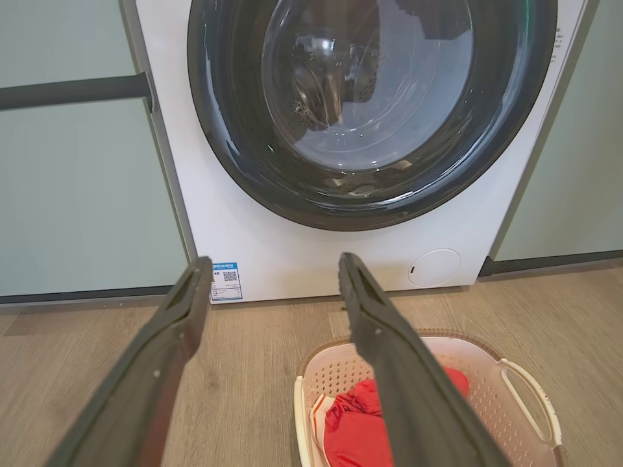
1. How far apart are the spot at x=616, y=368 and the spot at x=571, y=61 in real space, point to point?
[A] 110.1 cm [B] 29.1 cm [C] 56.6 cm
C
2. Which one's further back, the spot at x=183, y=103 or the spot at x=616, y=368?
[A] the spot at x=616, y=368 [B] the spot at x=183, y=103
A
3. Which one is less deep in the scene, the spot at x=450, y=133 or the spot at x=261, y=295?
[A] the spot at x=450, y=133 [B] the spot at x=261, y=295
A
